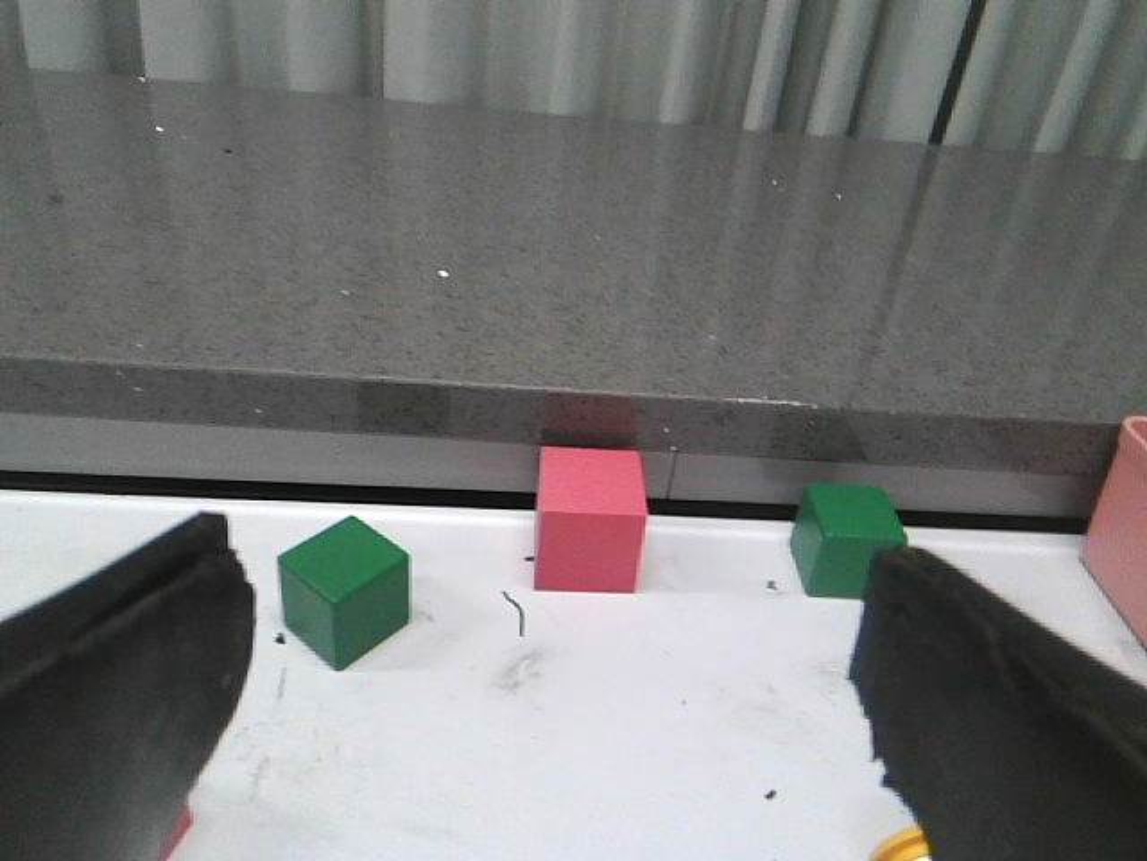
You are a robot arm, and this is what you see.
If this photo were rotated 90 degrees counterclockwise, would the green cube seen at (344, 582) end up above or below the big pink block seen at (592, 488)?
below
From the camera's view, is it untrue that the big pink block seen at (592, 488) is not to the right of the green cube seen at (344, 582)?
yes
